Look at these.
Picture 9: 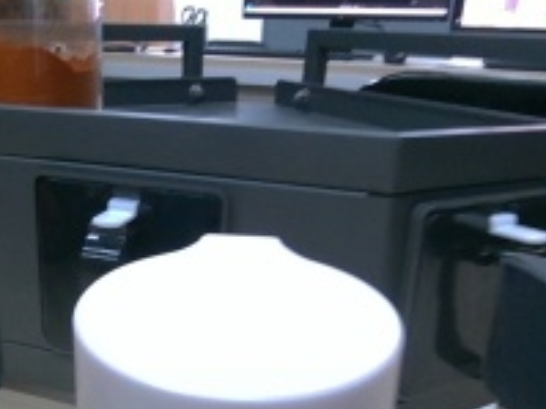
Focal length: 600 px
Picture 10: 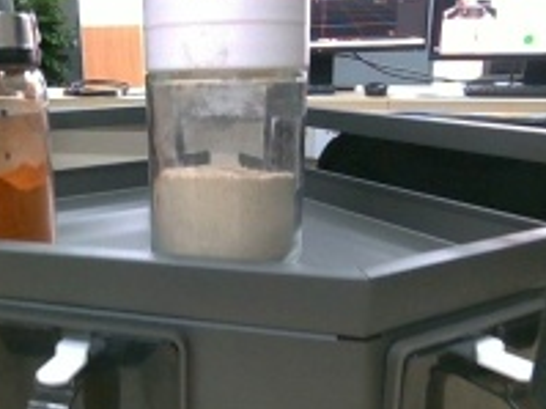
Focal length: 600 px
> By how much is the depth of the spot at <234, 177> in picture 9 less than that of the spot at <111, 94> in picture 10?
149.4 cm.
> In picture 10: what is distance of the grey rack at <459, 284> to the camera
About 21.0 cm.
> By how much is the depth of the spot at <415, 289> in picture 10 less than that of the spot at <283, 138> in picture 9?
3.3 cm.
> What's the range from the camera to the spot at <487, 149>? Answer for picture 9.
About 24.7 cm.
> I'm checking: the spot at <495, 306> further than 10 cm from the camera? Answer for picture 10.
Yep.
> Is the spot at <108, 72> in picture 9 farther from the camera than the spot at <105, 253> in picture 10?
Yep.
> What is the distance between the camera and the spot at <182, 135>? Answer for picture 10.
About 21.6 cm.
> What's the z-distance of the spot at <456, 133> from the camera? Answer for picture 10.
About 29.7 cm.
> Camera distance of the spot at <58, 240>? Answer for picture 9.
About 26.1 cm.
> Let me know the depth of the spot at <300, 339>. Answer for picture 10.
About 19.2 cm.
